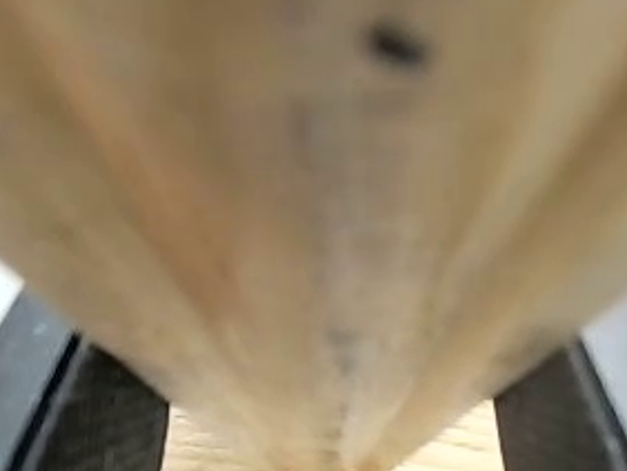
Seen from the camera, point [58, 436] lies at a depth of 6.4 cm.
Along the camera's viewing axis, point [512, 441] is 8.1 cm out.
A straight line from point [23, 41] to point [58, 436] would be 3.9 cm long.
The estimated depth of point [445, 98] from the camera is 3.8 cm.
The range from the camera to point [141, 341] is 6.6 cm.
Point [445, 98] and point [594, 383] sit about 3.8 cm from each other.
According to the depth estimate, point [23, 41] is 3.8 cm from the camera.
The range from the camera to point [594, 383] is 6.3 cm.
